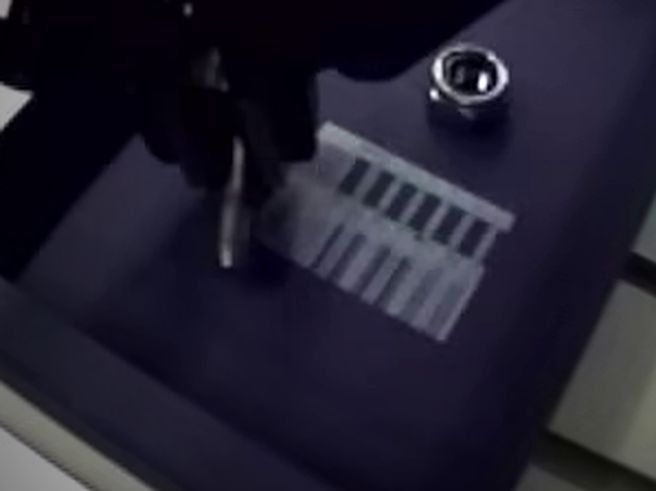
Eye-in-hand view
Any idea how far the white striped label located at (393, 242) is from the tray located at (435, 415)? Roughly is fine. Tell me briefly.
Looks like 40mm.
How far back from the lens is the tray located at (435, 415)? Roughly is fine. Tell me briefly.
It's roughly 164mm from the lens.
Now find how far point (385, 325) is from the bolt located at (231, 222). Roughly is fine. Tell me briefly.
Just about 39mm.
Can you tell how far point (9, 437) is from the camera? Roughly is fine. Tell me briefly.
Depth: 169mm.
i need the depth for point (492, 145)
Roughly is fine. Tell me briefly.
I'd say 196mm.
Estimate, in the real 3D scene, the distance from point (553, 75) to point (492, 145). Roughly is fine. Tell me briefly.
Somewhere around 30mm.
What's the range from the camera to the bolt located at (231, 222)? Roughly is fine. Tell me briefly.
About 179mm.
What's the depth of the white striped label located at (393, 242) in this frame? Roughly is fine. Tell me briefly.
That's 183mm.
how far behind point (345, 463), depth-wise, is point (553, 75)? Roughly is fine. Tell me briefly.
That's about 47mm.
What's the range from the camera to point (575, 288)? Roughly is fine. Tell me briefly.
Maybe 177mm.
